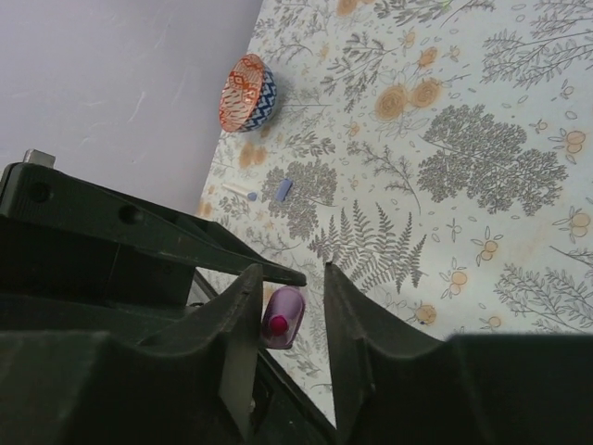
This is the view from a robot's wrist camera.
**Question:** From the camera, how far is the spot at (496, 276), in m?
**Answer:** Estimated at 0.282m.

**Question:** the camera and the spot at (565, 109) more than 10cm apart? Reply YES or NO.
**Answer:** YES

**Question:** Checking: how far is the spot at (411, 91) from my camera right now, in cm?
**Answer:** It's about 37.1cm away.

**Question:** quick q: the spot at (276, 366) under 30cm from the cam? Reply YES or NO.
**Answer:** NO

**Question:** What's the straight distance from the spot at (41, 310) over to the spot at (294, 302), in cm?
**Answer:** Straight line: 9.7cm.

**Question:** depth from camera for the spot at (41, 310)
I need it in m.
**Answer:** About 0.138m from the camera.

